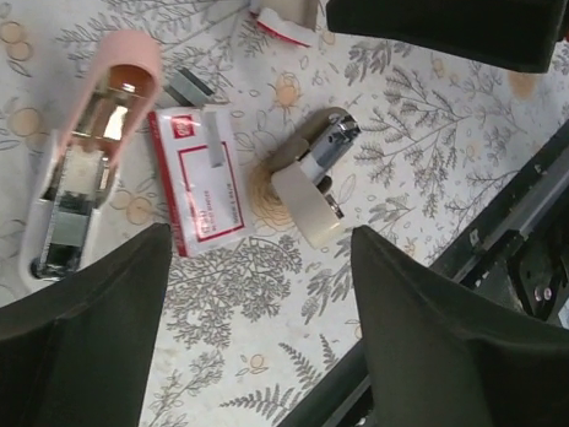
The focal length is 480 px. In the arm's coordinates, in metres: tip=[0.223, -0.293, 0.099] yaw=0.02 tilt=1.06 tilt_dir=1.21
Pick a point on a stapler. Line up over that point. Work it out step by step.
Stapler: pixel (80, 162)
Spot straight below the gripper: (156, 224)
Offset right in the image ≈ -0.039 m
Offset up in the image ≈ 0.026 m
Image right, in the arm's axes = (cos(yaw), sin(yaw)) = (cos(0.02), sin(0.02)) = (1.000, 0.020)
Image up, in the arm's axes = (-sin(yaw), cos(yaw)) = (-0.020, 1.000)
Move = offset right × image right + offset up × image up = -0.039 × (1.000, 0.020) + 0.026 × (-0.020, 1.000) = (-0.040, 0.025) m
Target = tip + move = (0.223, -0.293) + (-0.040, 0.025) = (0.183, -0.268) m
Distance to move = √((-0.040)² + 0.025²) = 0.047 m
Lined up already (within 0.02 m)? 0.047 ≥ 0.02, so no
